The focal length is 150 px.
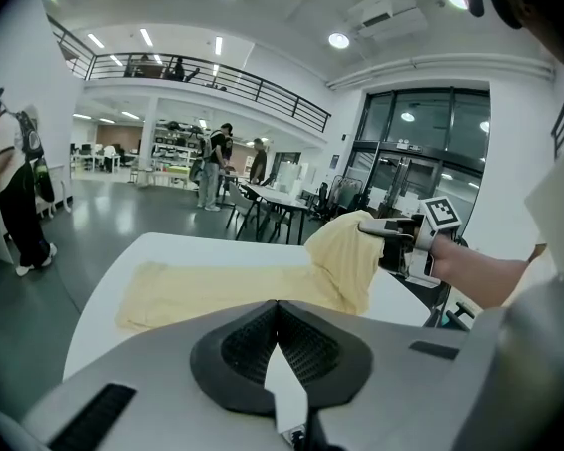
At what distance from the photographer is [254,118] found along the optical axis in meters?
3.837

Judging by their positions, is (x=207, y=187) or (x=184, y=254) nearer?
(x=184, y=254)

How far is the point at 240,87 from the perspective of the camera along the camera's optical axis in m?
3.442

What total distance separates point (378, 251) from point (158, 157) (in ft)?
16.691

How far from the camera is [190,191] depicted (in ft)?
12.954

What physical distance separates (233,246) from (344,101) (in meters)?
6.197

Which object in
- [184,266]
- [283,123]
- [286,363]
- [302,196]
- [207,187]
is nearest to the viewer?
[286,363]

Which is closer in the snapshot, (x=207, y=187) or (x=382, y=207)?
(x=207, y=187)

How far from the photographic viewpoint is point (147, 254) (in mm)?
371

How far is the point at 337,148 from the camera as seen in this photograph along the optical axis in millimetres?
4536

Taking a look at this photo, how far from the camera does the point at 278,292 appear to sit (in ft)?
1.397

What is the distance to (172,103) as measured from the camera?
295.0 centimetres

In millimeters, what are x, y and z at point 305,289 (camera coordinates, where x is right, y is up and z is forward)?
(79, -211, 471)

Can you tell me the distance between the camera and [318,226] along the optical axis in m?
4.200

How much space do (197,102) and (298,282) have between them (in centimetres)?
487.1

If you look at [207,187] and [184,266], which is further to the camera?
[207,187]

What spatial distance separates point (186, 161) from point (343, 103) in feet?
18.434

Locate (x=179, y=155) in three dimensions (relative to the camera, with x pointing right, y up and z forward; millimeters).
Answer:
(-2981, 2068, 3644)

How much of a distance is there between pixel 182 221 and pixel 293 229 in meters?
2.253

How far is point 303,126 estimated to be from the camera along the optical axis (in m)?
4.412

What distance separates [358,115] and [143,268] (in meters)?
5.873

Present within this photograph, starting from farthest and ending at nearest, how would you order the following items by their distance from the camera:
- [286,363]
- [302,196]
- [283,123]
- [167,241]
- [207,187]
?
1. [302,196]
2. [283,123]
3. [207,187]
4. [167,241]
5. [286,363]

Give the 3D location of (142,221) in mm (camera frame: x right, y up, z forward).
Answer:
(-2098, 70, 1773)
